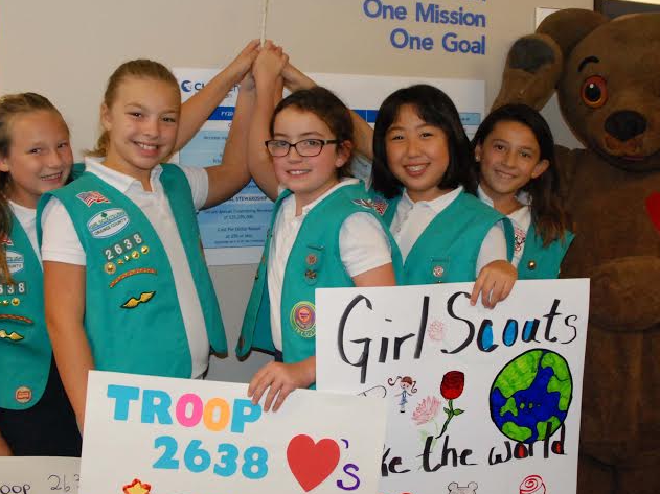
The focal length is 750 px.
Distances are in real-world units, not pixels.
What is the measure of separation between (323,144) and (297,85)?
0.48 metres

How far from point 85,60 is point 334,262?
94cm

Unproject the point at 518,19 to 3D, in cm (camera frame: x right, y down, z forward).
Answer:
(63, -76, 245)

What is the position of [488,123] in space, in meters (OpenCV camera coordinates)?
(0.42, -0.32, 1.94)

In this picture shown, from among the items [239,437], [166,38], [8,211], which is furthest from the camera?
[166,38]

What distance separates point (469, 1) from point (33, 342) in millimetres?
1643

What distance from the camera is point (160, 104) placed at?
1655 millimetres

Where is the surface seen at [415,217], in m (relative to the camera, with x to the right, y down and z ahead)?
(0.21, -0.07, 1.79)

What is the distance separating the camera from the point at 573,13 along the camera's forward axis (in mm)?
2179

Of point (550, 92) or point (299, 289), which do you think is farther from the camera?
point (550, 92)

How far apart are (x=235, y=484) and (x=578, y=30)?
62.8 inches

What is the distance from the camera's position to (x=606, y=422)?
1989 millimetres

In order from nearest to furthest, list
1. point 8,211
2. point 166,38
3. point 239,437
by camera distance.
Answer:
point 239,437
point 8,211
point 166,38

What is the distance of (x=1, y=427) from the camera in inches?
69.0

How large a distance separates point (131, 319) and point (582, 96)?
1370 mm

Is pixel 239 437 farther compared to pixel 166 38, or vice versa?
pixel 166 38

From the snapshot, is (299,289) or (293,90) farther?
(293,90)

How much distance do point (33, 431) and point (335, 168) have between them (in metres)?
0.92

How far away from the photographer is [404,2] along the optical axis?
91.1 inches

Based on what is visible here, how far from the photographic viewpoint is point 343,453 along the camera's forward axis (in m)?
1.48

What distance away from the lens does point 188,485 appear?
1490 millimetres

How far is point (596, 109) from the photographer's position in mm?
2061

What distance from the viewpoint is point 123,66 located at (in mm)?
1682
